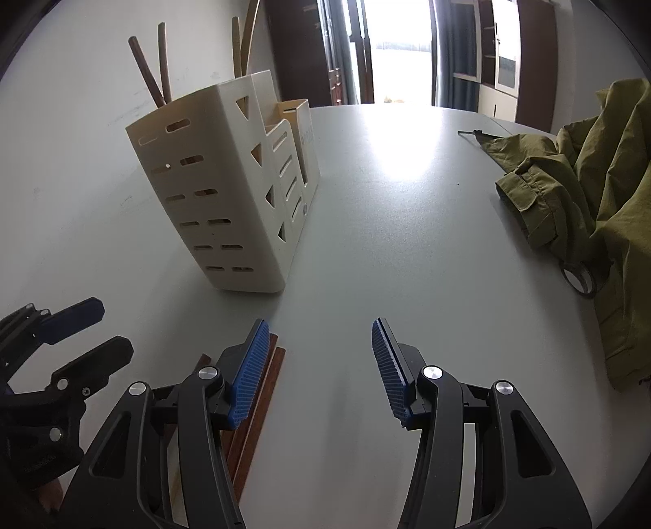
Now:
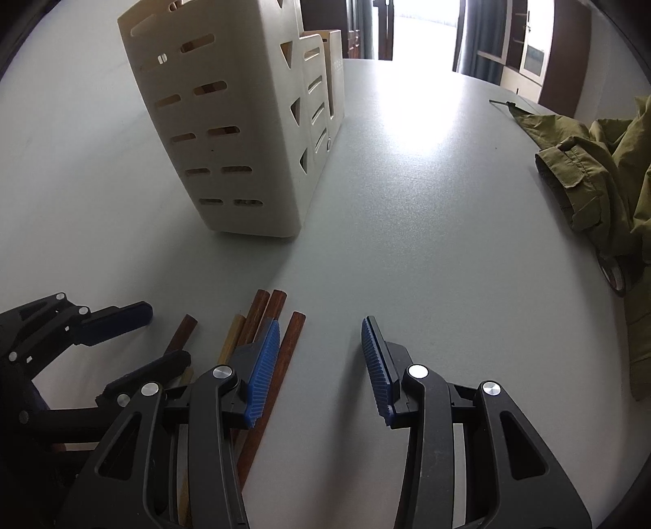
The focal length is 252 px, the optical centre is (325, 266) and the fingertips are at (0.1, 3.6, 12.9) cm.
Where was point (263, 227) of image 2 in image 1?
[256, 285]
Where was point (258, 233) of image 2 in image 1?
[253, 290]
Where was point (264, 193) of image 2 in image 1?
[254, 263]
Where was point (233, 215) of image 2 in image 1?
[232, 277]
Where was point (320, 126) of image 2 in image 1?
[294, 198]
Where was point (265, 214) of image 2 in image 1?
[256, 276]
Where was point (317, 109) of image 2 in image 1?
[290, 185]
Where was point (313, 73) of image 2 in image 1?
[283, 158]
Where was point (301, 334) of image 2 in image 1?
[283, 364]
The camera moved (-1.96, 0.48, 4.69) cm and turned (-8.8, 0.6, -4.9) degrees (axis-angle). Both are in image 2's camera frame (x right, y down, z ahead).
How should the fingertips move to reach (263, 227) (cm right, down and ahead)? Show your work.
In image 1: (256, 285)
Lens distortion: too large to triangulate
Estimated depth ≈ 15.1 cm
Right of the camera = (x - centre x) · depth / focal length = (263 - 325) · 15.1 / 252 = -3.7 cm
Down from the camera = (y - centre y) · depth / focal length = (227 - 266) · 15.1 / 252 = -2.3 cm
From the fingertips = (right, down, depth) - fingertips = (-3.7, -2.3, 15.1) - (0.1, 3.6, 12.9) = (-3.8, -5.9, 2.2) cm
If I closed now, would that point be between the fingertips? no
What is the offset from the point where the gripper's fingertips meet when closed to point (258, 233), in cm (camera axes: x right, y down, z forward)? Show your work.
In image 1: (253, 290)
Lens distortion: too large to triangulate
Estimated depth ≈ 15.7 cm
Right of the camera = (x - centre x) · depth / focal length = (258 - 325) · 15.7 / 252 = -4.2 cm
Down from the camera = (y - centre y) · depth / focal length = (233 - 266) · 15.7 / 252 = -2.1 cm
From the fingertips = (right, down, depth) - fingertips = (-4.2, -2.1, 15.7) - (0.1, 3.6, 12.9) = (-4.3, -5.7, 2.8) cm
If I closed now, would that point be between the fingertips? no
